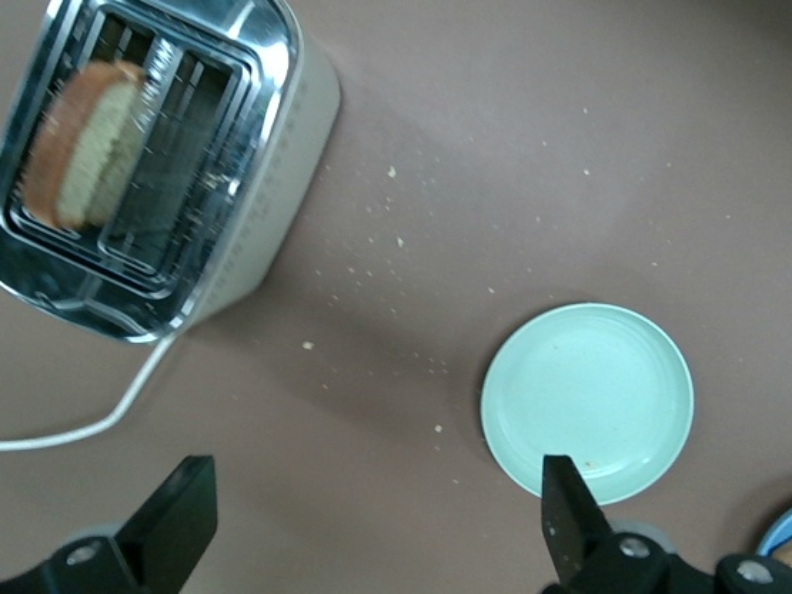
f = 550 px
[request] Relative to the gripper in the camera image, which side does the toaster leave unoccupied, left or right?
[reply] Right
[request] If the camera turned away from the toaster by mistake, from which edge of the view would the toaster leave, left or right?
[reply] Left
